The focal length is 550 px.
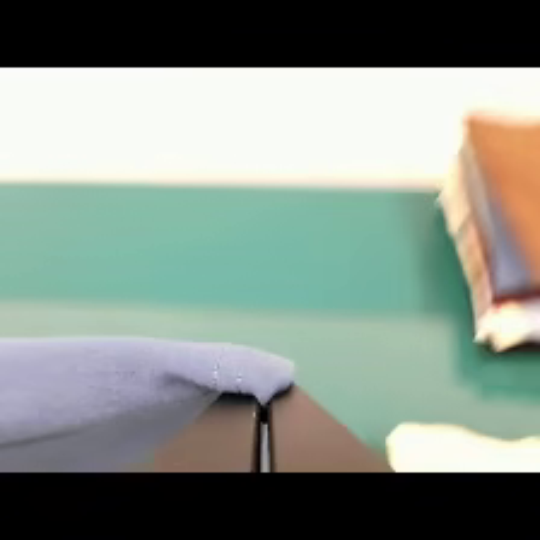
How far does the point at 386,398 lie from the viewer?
752mm

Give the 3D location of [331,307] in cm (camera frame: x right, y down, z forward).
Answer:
(15.1, 1.1, 86.0)

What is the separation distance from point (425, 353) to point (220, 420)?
2.393 ft

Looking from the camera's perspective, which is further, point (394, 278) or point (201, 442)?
point (394, 278)

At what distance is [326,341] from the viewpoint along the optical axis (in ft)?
2.680

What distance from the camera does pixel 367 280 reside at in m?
0.893

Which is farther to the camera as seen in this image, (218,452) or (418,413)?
(418,413)

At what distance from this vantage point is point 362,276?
901 millimetres

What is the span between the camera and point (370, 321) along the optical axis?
0.839 metres

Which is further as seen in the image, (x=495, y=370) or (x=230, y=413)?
(x=495, y=370)

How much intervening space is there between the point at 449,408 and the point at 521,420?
0.292 ft

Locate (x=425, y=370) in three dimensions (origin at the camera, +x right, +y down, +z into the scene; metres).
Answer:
(0.270, 0.099, 0.781)

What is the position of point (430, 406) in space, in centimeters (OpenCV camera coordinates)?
(26.3, 14.3, 74.3)

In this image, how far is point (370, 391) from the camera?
2.494 ft

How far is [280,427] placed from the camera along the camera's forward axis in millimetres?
139

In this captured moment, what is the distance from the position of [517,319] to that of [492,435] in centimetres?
17.1

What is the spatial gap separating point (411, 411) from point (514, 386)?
14.9 centimetres

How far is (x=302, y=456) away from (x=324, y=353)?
2.291ft

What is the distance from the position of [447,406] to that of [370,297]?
8.17 inches

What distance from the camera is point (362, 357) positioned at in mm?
797

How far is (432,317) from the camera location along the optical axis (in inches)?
33.08
